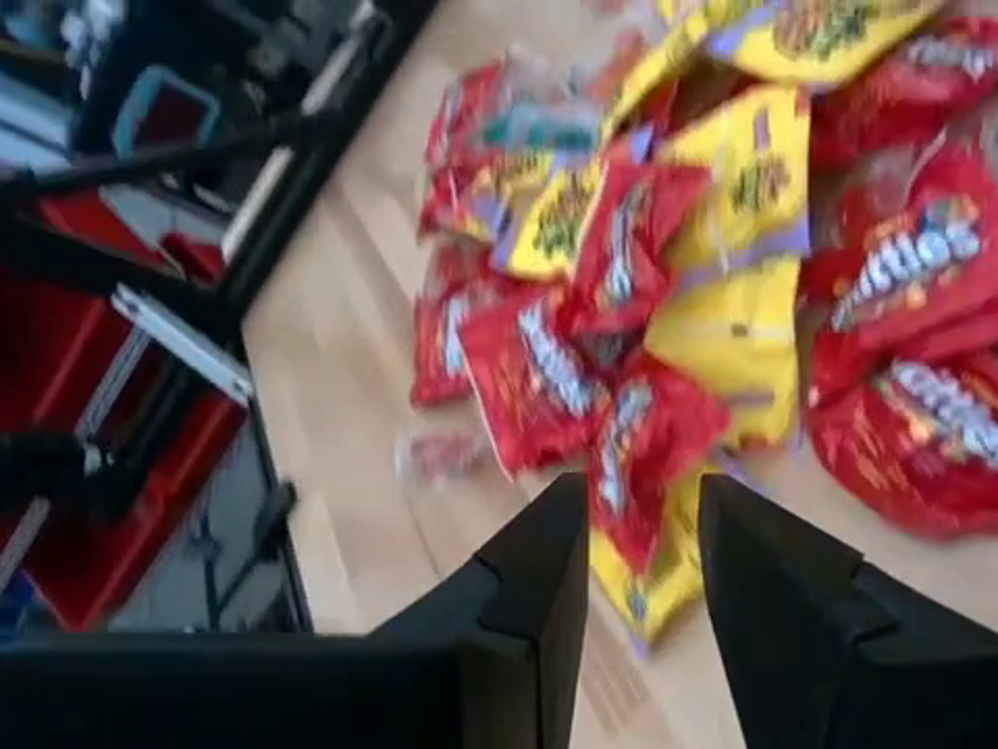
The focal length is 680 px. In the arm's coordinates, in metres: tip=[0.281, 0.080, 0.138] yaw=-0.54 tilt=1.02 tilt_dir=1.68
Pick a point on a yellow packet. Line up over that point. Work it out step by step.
Yellow packet: pixel (743, 227)
Spot straight below the gripper: (950, 570)
Offset right in the image ≈ -0.037 m
Offset up in the image ≈ 0.121 m
Image right, in the arm's axes = (cos(yaw), sin(yaw)) = (cos(-0.54), sin(-0.54)) = (0.858, -0.514)
Image up, in the arm's axes = (-sin(yaw), cos(yaw)) = (0.514, 0.858)
Move = offset right × image right + offset up × image up = -0.037 × (0.858, -0.514) + 0.121 × (0.514, 0.858) = (0.030, 0.123) m
New position = tip + move = (0.281, 0.080) + (0.030, 0.123) = (0.311, 0.203) m
Length of the move = √(0.030² + 0.123²) = 0.127 m
Lined up before moving (within 0.02 m)? 0.127 ≥ 0.02, so no
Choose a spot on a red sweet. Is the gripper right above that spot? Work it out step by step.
Red sweet: pixel (666, 419)
Spot straight below the gripper: (950, 570)
Offset right in the image ≈ -0.079 m
Offset up in the image ≈ 0.058 m
Image right, in the arm's axes = (cos(yaw), sin(yaw)) = (cos(-0.54), sin(-0.54)) = (0.858, -0.514)
Image up, in the arm's axes = (-sin(yaw), cos(yaw)) = (0.514, 0.858)
Move = offset right × image right + offset up × image up = -0.079 × (0.858, -0.514) + 0.058 × (0.514, 0.858) = (-0.038, 0.090) m
New position = tip + move = (0.281, 0.080) + (-0.038, 0.090) = (0.243, 0.170) m
Length of the move = √((-0.038)² + 0.090²) = 0.098 m
Lined up (within 0.02 m)? 0.098 ≥ 0.02, so no
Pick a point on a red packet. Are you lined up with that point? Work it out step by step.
Red packet: pixel (942, 444)
Spot straight below the gripper: (950, 570)
Offset right in the image ≈ 0.011 m
Offset up in the image ≈ 0.032 m
Image right, in the arm's axes = (cos(yaw), sin(yaw)) = (cos(-0.54), sin(-0.54)) = (0.858, -0.514)
Image up, in the arm's axes = (-sin(yaw), cos(yaw)) = (0.514, 0.858)
Move = offset right × image right + offset up × image up = 0.011 × (0.858, -0.514) + 0.032 × (0.514, 0.858) = (0.026, 0.022) m
New position = tip + move = (0.281, 0.080) + (0.026, 0.022) = (0.307, 0.102) m
Length of the move = √(0.026² + 0.022²) = 0.034 m
Lined up (within 0.02 m)? 0.034 ≥ 0.02, so no
